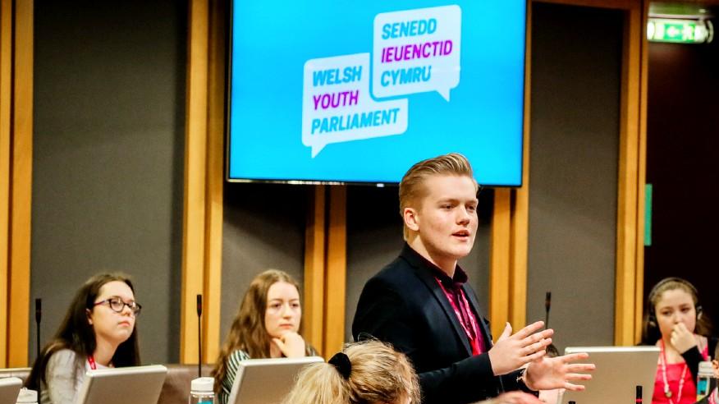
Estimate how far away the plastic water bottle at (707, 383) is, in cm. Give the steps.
Opposite edges: (702, 361), (700, 399)
True size ≈ 16.0 cm
Size in pixels = √((702 − 700)² + (399 − 361)²) = 38 px
Focal length ≈ 2210 px
Depth = focal length × true size ÷ size in pixels = 2210 × 16.0 ÷ 38 = 930.5 cm
